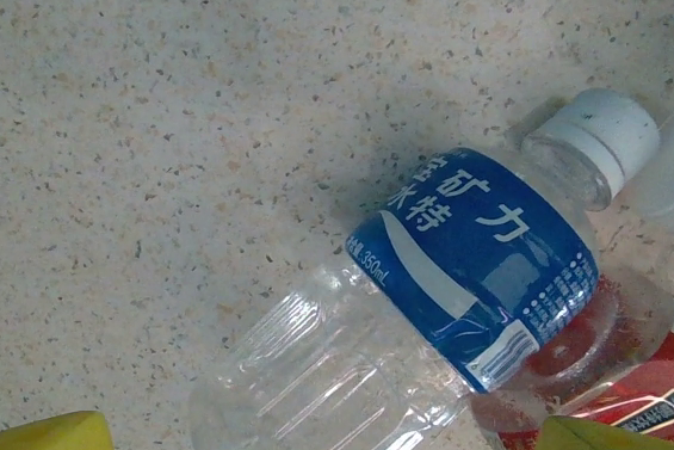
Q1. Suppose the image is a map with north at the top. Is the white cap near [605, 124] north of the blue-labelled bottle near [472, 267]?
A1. Yes

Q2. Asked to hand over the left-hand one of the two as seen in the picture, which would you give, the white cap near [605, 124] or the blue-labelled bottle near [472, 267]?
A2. The blue-labelled bottle

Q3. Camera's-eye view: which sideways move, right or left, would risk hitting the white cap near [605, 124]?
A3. Right

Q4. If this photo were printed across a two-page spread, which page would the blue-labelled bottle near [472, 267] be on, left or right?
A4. Right

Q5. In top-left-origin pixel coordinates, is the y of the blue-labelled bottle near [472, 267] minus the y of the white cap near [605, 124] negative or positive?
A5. Positive

